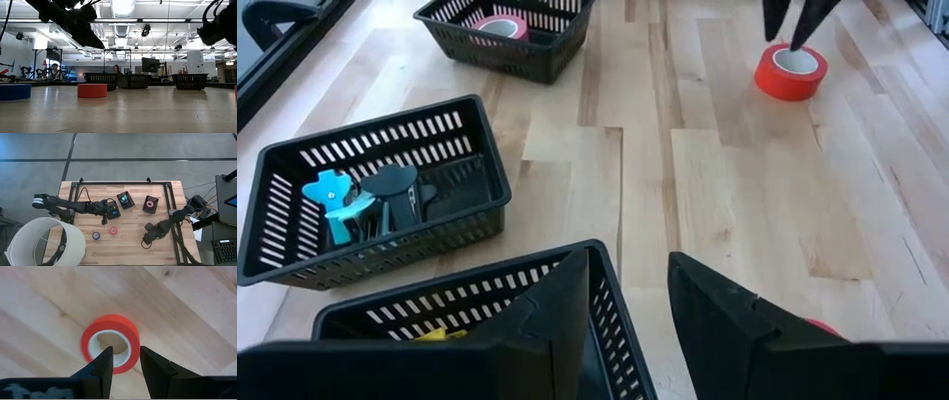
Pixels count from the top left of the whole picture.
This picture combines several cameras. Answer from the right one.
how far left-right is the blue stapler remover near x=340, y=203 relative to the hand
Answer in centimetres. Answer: left by 18.9 cm
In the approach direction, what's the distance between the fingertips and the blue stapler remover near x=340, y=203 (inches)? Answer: 5.4 in
